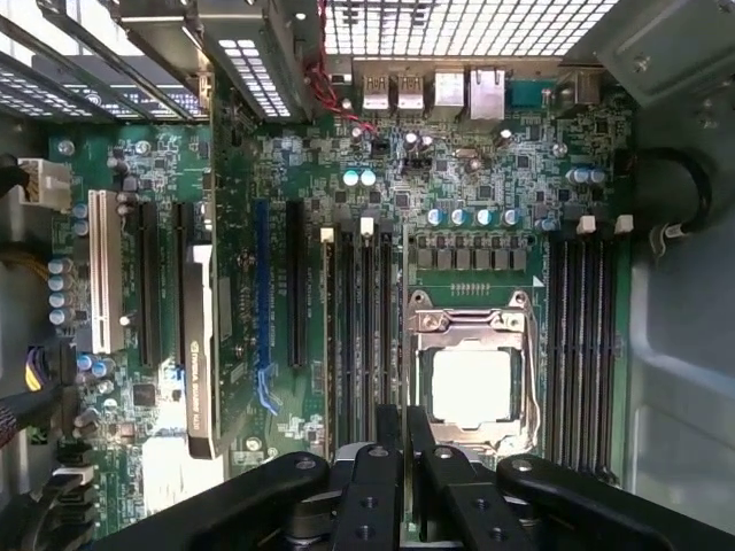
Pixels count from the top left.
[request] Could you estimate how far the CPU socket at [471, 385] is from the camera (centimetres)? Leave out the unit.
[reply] 24.7
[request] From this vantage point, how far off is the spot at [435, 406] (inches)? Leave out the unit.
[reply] 9.8
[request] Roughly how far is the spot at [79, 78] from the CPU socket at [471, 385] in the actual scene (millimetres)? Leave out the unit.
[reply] 234
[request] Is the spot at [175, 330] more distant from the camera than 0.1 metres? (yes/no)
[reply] yes
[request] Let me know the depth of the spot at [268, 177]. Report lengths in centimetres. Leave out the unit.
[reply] 24.8
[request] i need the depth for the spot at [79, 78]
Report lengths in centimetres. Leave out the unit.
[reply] 18.5
